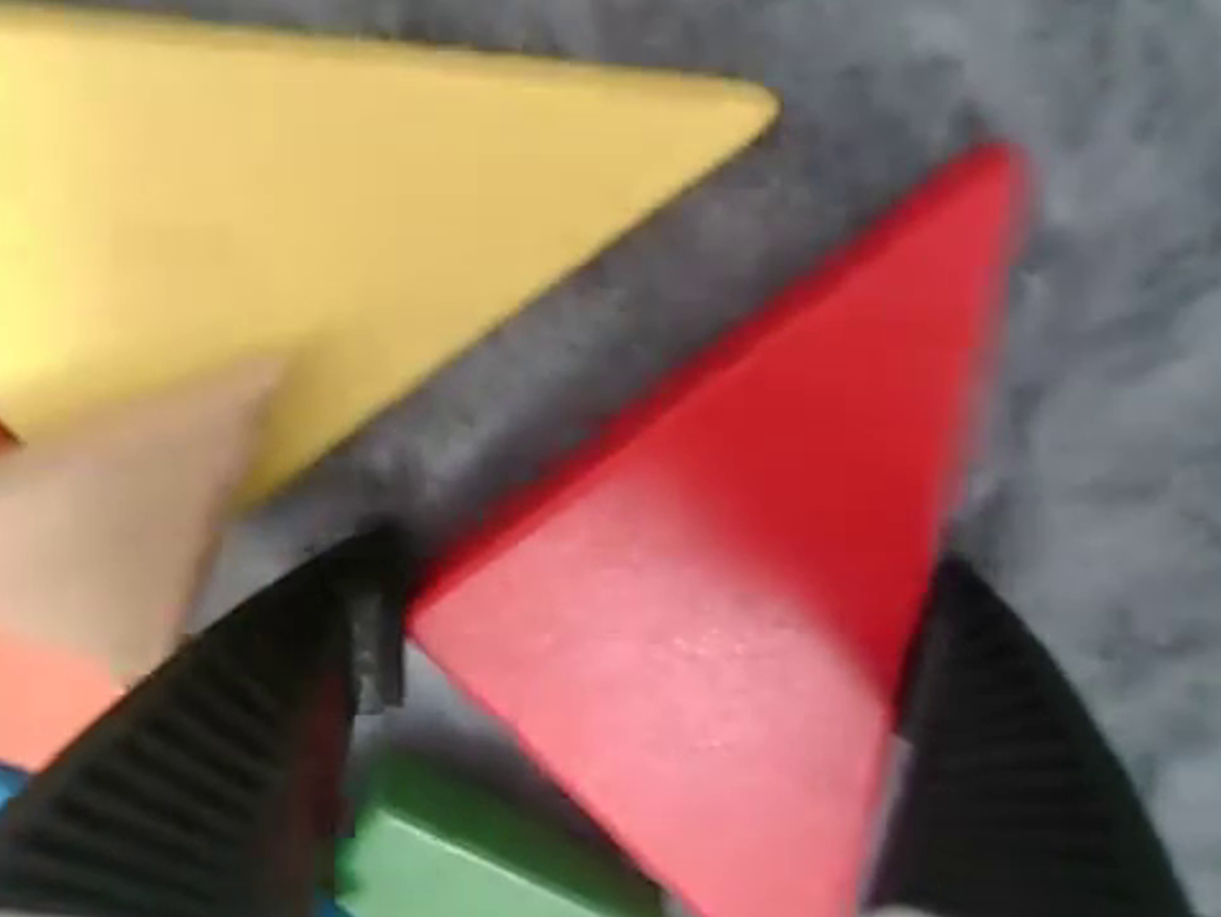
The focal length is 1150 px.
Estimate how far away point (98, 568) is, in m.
0.106
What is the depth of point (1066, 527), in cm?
10.8
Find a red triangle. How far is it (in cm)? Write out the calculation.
Position in the image: (734, 570)
Endpoints: (534, 496), (926, 584)
Size in the image = √((926 - 534)² + (584 - 496)²) = 402 px
True size ≈ 3.7 cm
Depth = focal length × true size / size in the image = 1150 × 3.7 / 402 = 10.6 cm
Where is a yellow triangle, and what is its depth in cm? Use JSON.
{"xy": [174, 187], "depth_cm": 9.6}
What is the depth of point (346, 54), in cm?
9.1
